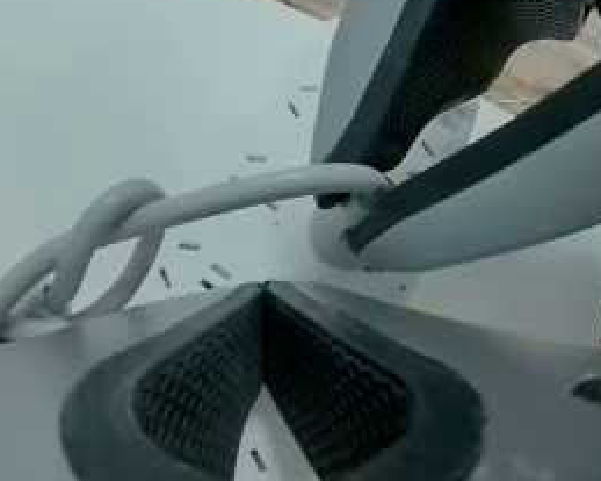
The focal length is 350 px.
is the spot at pixel (367,36) closer than 0.1 m to the camera
Answer yes or no. Answer: Yes.
The spot at pixel (458,173) and the spot at pixel (230,45): which is further from the camera? Reply in plain English. Answer: Looks like the spot at pixel (230,45).
Distance of the spot at pixel (17,142) relative to the spot at pixel (474,42) (m)? Reply in plain English. Answer: It's about 0.220 m.
Estimate the distance from the camera to the spot at pixel (17,142). [m] Reply in plain English. Answer: Roughly 0.154 m.
is the camera less than 0.04 m away from the spot at pixel (488,196)
Answer yes or no. Answer: No.
Work out how far the spot at pixel (474,42) is from the camera's viewpoint. [m] Reply in plain English. Answer: Its depth is about 0.076 m.
Estimate the distance from the camera to the spot at pixel (353,121). [m] Reply in plain English. Answer: The camera is 0.076 m from the spot at pixel (353,121).
